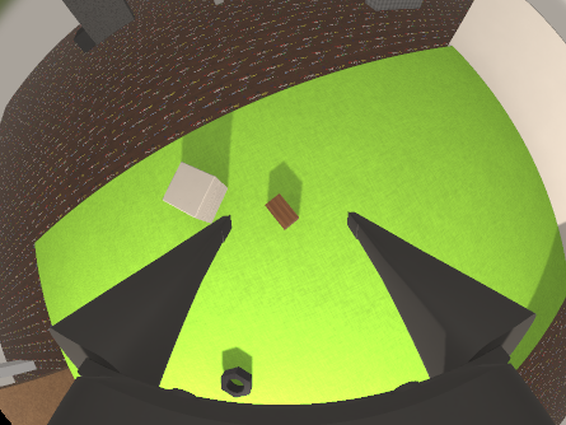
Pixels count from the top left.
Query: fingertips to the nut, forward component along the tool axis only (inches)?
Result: 0.4 inches
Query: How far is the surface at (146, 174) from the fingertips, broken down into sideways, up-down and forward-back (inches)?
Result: left 8.8 inches, up 0.1 inches, forward 6.8 inches
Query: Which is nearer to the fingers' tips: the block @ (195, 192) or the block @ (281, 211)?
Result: the block @ (281, 211)
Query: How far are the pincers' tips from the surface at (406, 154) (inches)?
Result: 9.6 inches
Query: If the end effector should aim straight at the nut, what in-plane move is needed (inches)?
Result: left 2.9 inches, down 10.1 inches
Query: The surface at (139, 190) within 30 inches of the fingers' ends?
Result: yes
